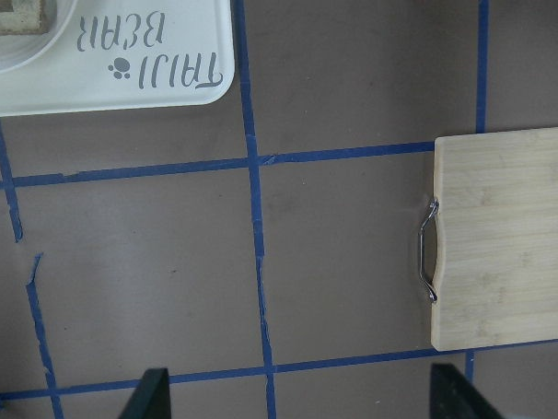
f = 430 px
Question: how far is the bread seen at (x=27, y=18) off the gripper line vertically in the hand cam
(A) 206 millimeters down (B) 206 millimeters up
Answer: B

Question: How much lateral travel brings the tool tip in line with the bread seen at (x=27, y=18)?
(A) 215 millimeters left (B) 215 millimeters right
Answer: A

